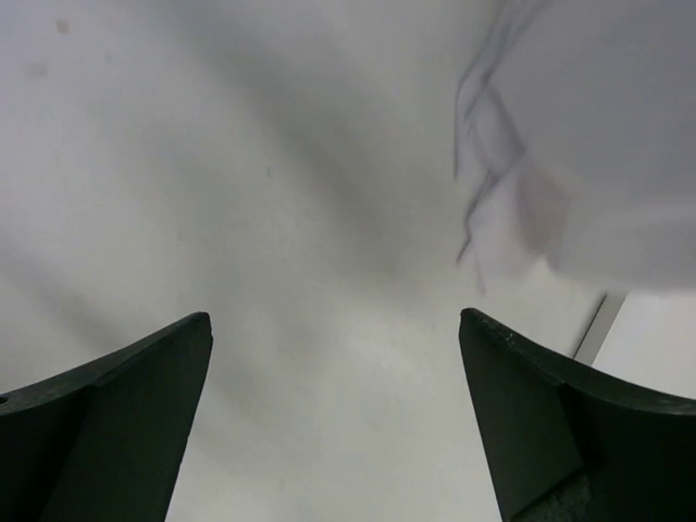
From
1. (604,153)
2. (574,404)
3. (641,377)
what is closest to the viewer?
(574,404)

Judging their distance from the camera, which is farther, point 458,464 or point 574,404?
point 458,464

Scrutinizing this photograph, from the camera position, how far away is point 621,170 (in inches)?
6.87

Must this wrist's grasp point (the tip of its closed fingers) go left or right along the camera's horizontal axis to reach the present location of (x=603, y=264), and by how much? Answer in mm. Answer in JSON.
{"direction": "right", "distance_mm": 125}

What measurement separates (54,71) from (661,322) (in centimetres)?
45.2

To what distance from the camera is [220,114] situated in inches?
9.75

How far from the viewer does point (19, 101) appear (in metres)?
0.22

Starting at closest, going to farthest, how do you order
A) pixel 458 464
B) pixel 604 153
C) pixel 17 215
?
pixel 604 153 < pixel 17 215 < pixel 458 464

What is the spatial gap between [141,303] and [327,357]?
0.11 meters

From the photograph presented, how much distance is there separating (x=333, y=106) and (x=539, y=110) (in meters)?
0.12

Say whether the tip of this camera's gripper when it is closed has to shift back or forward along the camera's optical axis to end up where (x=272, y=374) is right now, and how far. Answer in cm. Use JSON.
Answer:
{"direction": "forward", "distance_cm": 10.3}

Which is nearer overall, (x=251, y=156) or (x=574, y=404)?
(x=574, y=404)

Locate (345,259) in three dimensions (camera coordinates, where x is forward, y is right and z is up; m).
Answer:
(0.270, -0.003, 0.003)

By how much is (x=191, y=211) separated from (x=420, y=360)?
0.17m

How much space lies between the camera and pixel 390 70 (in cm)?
28.4

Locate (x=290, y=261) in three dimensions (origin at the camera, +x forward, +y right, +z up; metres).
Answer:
(0.259, -0.036, 0.002)

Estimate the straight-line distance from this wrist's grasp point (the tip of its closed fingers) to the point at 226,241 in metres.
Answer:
0.12

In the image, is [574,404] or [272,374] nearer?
[574,404]

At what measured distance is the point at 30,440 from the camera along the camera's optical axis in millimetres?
66

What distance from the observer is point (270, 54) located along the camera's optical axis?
25.8 cm

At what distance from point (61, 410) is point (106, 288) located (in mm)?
173

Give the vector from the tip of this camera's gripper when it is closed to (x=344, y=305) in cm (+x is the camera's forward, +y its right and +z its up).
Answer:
(11.9, 0.1, -0.6)

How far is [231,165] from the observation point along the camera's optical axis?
24.9 cm

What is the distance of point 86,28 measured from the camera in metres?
0.23

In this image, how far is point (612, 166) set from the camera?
0.588 ft

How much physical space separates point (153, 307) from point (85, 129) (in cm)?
10.0

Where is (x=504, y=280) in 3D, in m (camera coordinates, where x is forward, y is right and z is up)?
(0.302, 0.108, -0.011)
